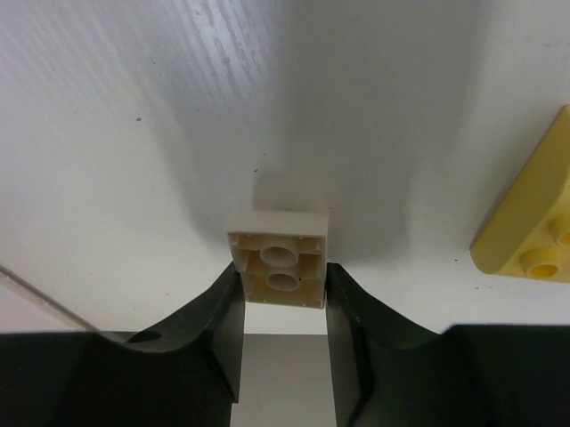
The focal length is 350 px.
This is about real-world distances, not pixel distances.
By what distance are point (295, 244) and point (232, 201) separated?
0.032m

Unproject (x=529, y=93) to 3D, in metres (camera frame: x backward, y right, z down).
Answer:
(-0.084, 0.058, -0.030)

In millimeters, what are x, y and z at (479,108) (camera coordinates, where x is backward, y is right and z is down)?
(-89, 48, -28)

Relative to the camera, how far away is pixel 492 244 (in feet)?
0.381

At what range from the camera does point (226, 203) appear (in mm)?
132

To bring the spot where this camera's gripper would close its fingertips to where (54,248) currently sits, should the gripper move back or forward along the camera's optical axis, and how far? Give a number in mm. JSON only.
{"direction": "forward", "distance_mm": 29}

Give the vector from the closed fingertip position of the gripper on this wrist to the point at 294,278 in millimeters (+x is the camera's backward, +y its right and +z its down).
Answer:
(23, 4, 0)

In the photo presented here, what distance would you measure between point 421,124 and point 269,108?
42mm

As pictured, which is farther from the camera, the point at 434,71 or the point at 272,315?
the point at 272,315

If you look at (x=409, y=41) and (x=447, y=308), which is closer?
(x=409, y=41)

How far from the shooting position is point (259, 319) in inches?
8.22

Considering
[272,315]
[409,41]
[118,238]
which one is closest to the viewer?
[409,41]

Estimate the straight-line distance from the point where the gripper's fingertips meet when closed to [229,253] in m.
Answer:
0.027

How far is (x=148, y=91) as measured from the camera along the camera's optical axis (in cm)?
10.0

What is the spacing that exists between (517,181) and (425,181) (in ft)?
0.086

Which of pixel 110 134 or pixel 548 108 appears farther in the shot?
pixel 110 134

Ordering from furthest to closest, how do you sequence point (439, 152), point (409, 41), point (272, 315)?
point (272, 315)
point (439, 152)
point (409, 41)

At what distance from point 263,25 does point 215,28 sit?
1.2cm

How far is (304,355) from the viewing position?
0.926 feet

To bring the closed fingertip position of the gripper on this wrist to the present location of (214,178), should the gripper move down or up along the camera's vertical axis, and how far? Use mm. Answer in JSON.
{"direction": "up", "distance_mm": 35}

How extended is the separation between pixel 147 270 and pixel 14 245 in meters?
0.072

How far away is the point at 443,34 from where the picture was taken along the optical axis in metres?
0.077

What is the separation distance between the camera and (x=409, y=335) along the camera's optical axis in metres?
0.070

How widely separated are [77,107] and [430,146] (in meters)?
0.107

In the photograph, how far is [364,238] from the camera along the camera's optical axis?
0.445 feet

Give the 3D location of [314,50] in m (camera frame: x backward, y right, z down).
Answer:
(-0.084, 0.006, -0.041)

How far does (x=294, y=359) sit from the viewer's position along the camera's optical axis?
0.284 m
